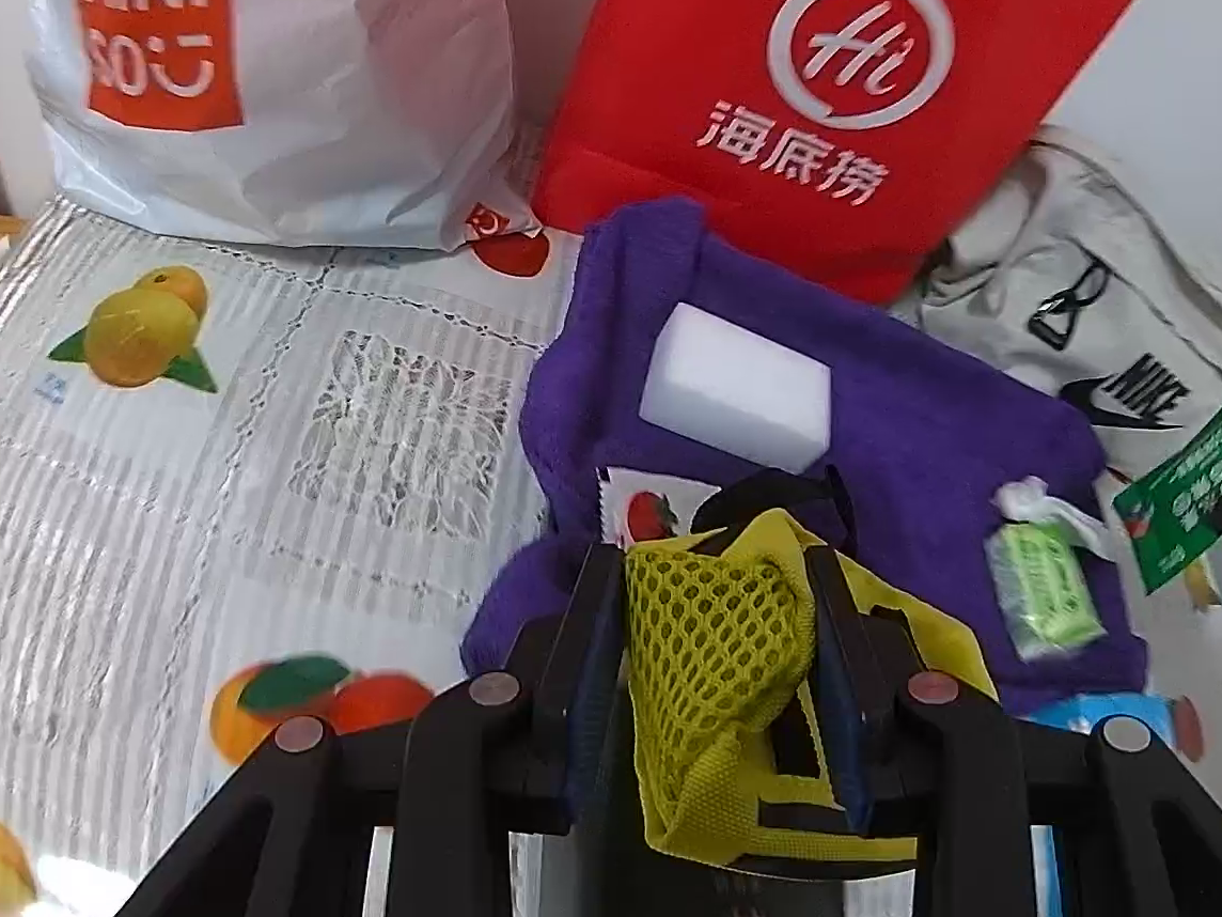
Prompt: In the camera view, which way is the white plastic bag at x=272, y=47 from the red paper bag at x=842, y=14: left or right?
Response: Left

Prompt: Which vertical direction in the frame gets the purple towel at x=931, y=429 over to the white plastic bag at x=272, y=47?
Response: Up

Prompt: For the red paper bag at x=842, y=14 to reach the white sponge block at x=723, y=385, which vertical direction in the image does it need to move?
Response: Down

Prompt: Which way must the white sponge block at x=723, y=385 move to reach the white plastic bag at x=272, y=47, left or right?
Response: Left

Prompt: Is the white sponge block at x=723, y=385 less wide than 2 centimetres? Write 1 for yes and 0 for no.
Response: 0

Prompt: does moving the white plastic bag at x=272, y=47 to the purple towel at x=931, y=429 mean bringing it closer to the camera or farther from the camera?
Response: Farther

